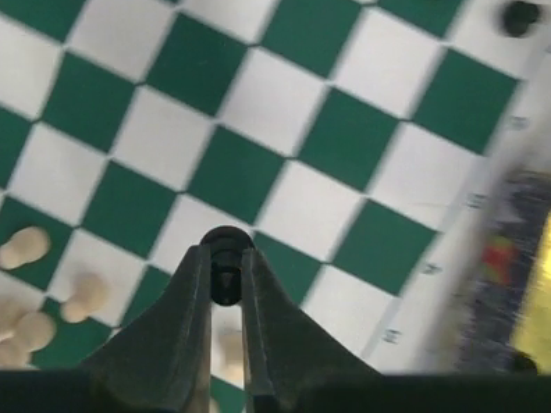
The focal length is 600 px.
What is the true 3D distance from the green-and-white checked chessboard at (120, 110) to point (57, 136)? Report lengths in m. Digits only. -> 0.032
Estimate the distance between the camera and point (544, 111). Report lengths in m. Digits only. -> 0.267
Straight-line distance, point (512, 250) to point (233, 67)? Report lengths in m. Digits only. -> 0.140
